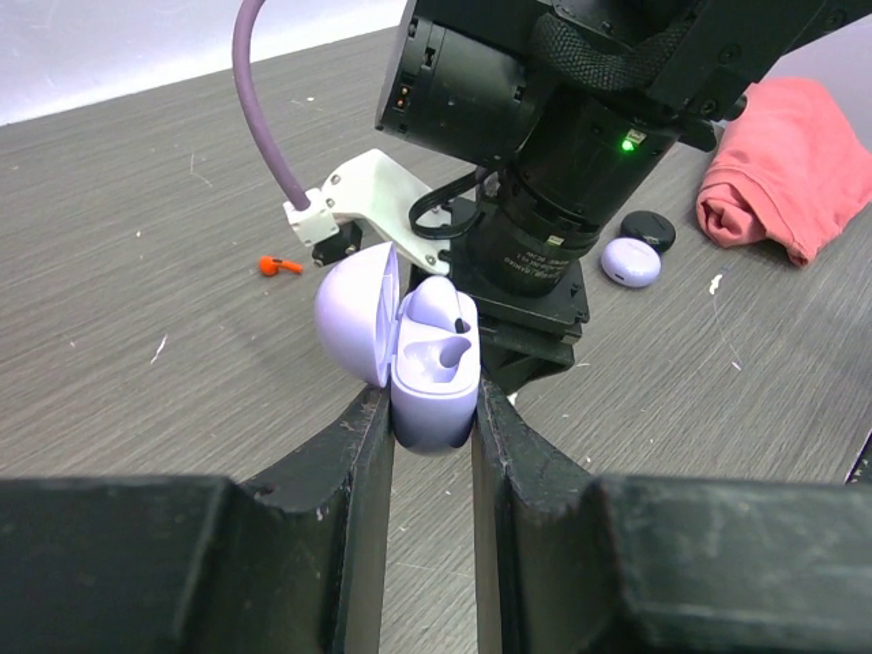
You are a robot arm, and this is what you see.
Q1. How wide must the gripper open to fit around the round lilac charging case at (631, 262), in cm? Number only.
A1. 4.9

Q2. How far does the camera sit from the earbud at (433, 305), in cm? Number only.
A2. 13.5

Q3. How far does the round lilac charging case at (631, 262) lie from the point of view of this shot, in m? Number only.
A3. 0.442

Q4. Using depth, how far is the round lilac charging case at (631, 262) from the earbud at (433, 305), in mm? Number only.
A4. 351

